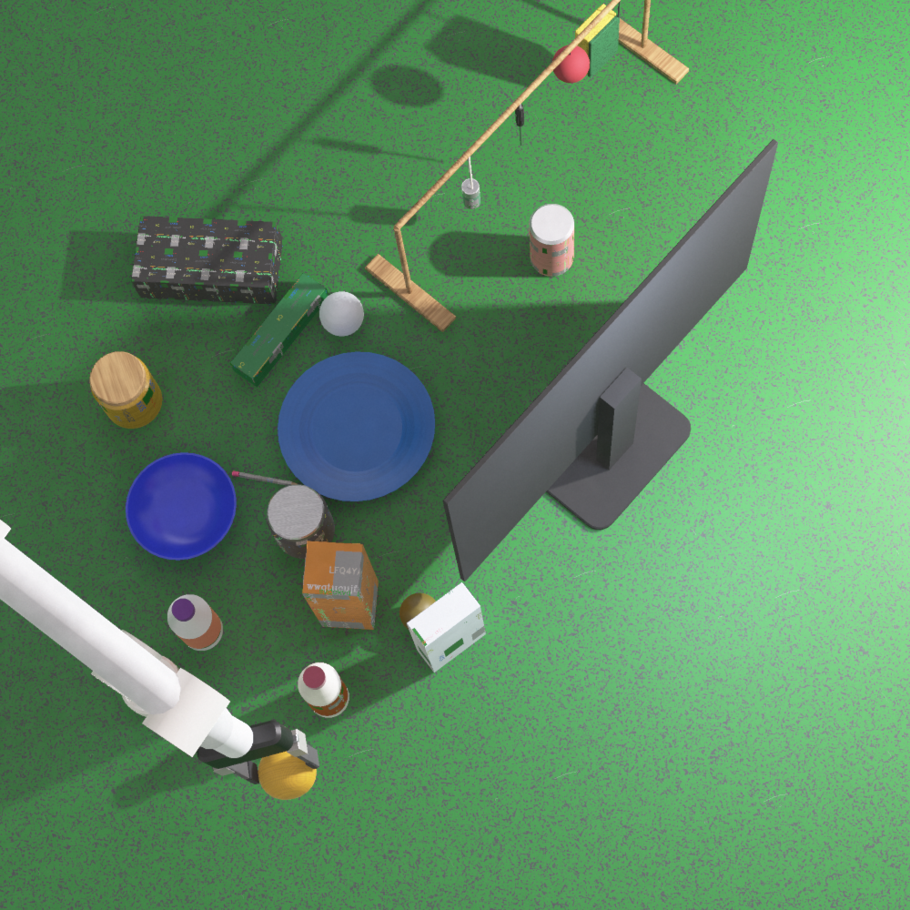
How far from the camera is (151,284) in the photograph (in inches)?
102.24

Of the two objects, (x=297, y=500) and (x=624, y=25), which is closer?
(x=297, y=500)

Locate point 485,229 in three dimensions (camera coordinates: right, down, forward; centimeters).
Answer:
(4.7, -34.6, 265.4)

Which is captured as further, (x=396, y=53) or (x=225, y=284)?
(x=396, y=53)

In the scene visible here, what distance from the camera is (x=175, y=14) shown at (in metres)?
2.805

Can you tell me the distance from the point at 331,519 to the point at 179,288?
43.5 centimetres

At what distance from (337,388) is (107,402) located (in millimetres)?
339

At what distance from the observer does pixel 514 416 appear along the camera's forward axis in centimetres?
255.8

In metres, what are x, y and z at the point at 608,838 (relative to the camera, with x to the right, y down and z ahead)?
(0.210, 0.525, 2.362)

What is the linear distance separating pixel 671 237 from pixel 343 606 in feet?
2.553

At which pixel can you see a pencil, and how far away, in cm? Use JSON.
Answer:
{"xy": [262, 478], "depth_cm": 254.4}

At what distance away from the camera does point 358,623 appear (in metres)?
2.439

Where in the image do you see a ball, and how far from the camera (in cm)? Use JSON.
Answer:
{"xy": [341, 313], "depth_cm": 255.6}

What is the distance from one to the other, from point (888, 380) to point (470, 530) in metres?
0.744

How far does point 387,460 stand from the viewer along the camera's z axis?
2544mm

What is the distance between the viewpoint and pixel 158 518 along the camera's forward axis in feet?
8.324

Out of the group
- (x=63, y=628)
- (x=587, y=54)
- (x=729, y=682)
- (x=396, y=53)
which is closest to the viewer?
(x=63, y=628)

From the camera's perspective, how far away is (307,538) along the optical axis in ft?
7.946

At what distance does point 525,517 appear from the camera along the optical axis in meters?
2.509
